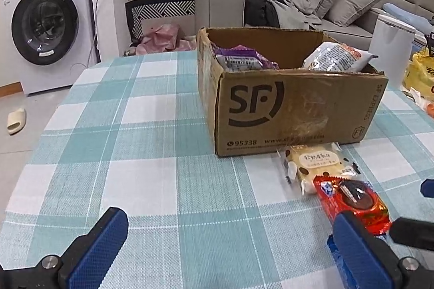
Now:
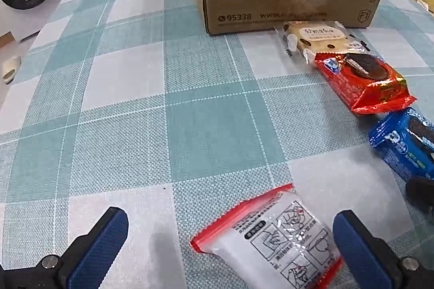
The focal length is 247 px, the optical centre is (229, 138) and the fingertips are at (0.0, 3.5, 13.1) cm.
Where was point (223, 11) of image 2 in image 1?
[232, 138]
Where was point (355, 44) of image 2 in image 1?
[347, 169]
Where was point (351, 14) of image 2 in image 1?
[346, 132]
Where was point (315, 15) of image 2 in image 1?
[314, 138]
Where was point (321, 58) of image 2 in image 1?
[318, 180]
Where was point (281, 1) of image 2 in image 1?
[285, 129]
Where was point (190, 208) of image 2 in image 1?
out of view
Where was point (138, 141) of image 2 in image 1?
[154, 256]
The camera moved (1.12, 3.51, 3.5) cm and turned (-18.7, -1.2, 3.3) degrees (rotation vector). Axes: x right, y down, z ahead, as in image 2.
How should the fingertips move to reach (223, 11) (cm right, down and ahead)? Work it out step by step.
Match in image 1: (232, 138)
Lens distortion: too large to triangulate
Depth ≈ 20.9 cm
Right of the camera ≈ -0.6 cm
Down from the camera ≈ -11.9 cm
Offset = (right, down, depth) - fingertips = (-0.6, -11.9, 20.9) - (0.0, 3.5, 13.1) = (-0.6, -15.4, 7.8) cm
Between the fingers? no
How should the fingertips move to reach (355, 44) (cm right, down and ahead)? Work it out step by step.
Match in image 1: (347, 169)
Lens distortion: too large to triangulate
Depth ≈ 20.2 cm
Right of the camera ≈ 12.0 cm
Down from the camera ≈ -9.1 cm
Offset = (right, down, depth) - fingertips = (12.0, -9.1, 20.2) - (0.0, 3.5, 13.1) = (12.0, -12.6, 7.1) cm
Between the fingers? no
